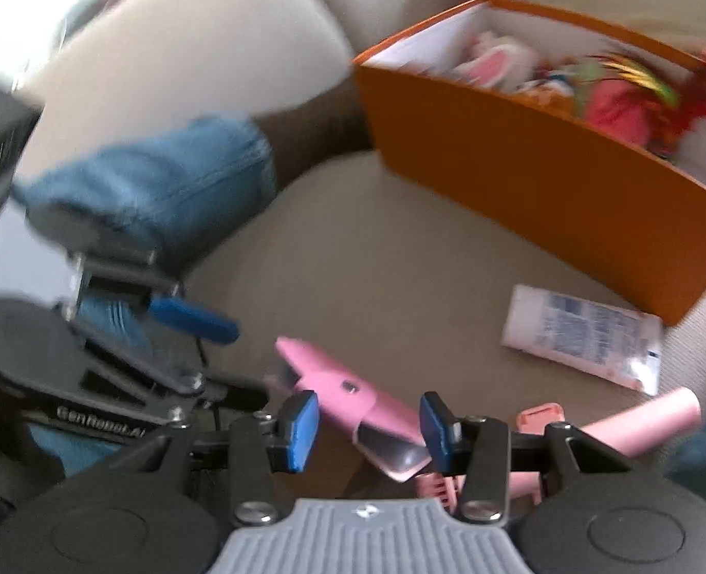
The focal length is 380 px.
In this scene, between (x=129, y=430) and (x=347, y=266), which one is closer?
(x=129, y=430)

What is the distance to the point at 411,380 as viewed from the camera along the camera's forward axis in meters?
0.238

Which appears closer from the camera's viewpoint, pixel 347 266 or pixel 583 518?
pixel 583 518

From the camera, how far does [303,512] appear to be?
2.16 inches

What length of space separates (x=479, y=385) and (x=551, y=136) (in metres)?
0.155

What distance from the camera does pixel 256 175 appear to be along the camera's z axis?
343mm

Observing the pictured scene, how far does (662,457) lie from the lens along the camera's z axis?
0.508 ft

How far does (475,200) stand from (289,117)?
0.205 m

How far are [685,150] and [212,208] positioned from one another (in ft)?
1.526

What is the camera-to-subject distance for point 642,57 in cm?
22.9

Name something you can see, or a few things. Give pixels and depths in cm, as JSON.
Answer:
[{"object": "printed blue label", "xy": [582, 330], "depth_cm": 19.8}]

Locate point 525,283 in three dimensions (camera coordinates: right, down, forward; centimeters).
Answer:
(11.8, -0.3, 24.5)

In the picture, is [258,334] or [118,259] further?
[258,334]

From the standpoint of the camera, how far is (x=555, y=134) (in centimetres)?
18.1

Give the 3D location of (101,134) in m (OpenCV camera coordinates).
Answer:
(-0.270, -0.165, 0.322)

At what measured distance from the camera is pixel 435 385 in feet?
0.757

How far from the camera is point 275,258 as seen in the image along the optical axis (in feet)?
1.087

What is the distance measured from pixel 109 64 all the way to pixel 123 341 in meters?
0.366
